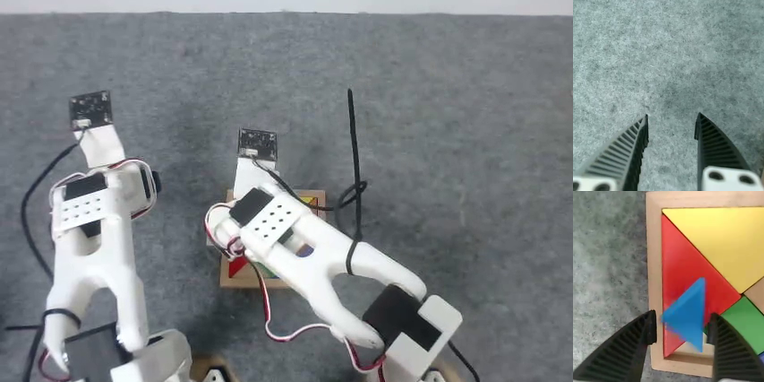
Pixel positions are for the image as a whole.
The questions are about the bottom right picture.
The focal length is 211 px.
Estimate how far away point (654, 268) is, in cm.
14.1
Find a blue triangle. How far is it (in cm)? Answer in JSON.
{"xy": [690, 311], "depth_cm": 14.1}
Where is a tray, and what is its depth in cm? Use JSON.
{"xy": [654, 256], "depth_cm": 13.9}
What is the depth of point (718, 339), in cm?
10.4
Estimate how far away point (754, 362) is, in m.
0.09
